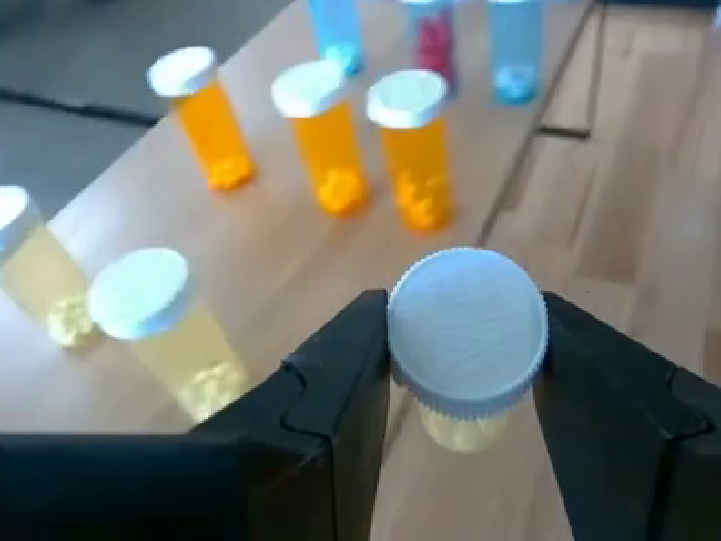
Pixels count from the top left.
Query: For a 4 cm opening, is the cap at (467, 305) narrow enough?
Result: yes
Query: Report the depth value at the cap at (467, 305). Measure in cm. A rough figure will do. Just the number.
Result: 9
